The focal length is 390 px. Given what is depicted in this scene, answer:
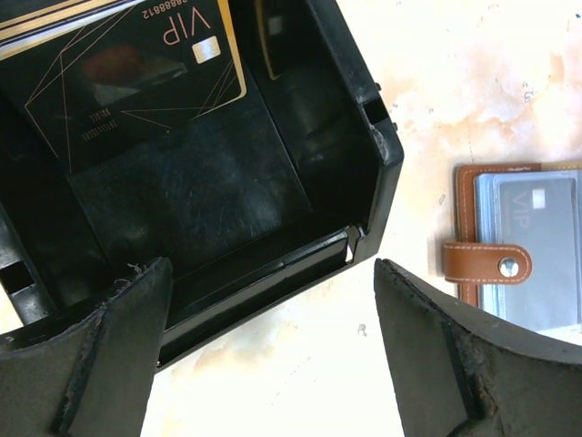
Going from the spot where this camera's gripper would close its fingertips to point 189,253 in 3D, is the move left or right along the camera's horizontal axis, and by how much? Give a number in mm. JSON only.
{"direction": "left", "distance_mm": 41}

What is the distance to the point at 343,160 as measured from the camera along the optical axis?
149 mm

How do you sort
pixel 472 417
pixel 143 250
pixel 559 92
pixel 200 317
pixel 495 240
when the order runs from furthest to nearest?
pixel 559 92, pixel 495 240, pixel 143 250, pixel 200 317, pixel 472 417

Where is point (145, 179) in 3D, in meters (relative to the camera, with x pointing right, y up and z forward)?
(-0.067, 0.018, 0.178)

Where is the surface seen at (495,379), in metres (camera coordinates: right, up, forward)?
(0.036, -0.028, 0.070)

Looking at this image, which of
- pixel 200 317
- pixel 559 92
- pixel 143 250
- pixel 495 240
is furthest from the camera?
pixel 559 92

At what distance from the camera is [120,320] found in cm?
9.7

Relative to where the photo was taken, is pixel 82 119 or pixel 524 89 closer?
pixel 82 119

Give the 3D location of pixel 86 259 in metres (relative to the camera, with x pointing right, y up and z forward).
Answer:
(-0.081, -0.016, 0.152)

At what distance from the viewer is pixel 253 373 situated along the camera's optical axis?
0.636 feet

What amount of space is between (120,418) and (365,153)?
0.11 m

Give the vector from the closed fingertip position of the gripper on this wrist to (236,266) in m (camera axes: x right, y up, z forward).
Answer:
(-0.016, -0.001, 0.017)

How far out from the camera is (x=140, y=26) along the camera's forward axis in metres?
0.13

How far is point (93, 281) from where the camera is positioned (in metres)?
0.15

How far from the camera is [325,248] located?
155mm

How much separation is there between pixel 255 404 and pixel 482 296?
0.445 ft

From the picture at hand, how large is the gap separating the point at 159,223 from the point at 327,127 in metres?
0.09

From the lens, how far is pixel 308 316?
0.662 feet

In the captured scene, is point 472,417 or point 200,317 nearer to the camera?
point 472,417

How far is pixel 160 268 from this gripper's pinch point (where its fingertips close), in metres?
0.04

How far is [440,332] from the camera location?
0.09 meters

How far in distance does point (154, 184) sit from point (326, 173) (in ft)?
0.26

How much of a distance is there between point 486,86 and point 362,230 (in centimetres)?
13.9

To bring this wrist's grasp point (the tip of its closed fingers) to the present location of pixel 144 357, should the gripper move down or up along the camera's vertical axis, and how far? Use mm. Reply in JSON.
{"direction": "down", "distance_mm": 22}

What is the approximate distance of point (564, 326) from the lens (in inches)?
9.12

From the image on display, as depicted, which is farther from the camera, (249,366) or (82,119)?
(249,366)

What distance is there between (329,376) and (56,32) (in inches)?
7.50
